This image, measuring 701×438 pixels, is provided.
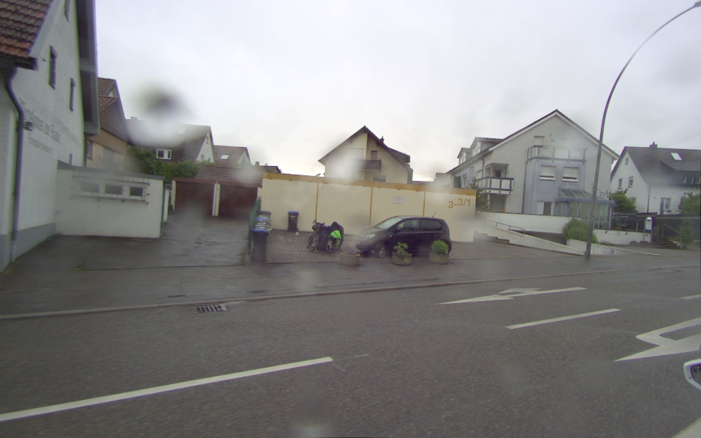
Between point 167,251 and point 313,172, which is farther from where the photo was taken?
point 313,172

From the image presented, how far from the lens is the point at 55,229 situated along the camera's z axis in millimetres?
11970

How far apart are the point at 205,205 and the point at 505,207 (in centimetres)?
2468

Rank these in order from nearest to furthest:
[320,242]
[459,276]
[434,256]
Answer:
[459,276], [434,256], [320,242]

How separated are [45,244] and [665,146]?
59.7m

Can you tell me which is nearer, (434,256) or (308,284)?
(308,284)

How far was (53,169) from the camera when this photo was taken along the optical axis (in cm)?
1182

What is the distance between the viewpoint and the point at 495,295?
758cm

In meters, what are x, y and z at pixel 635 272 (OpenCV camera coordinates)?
(9.37, 1.63, 11.92)

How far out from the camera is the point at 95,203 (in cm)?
1244

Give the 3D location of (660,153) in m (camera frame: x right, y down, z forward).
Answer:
(37.69, -8.03, 44.12)

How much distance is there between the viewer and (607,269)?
12844 mm

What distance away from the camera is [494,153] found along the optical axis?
31.7 m

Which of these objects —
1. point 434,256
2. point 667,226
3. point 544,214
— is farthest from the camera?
point 667,226

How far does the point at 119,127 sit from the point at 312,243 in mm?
14609

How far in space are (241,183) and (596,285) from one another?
2163cm

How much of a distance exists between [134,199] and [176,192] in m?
12.6

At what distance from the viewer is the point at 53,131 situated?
11.4m

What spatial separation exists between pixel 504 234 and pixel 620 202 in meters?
23.6

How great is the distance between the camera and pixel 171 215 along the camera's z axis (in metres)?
22.1

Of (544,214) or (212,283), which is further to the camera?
(544,214)

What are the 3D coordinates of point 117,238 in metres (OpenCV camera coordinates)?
(-8.16, 0.55, 12.44)

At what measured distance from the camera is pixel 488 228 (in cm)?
2541
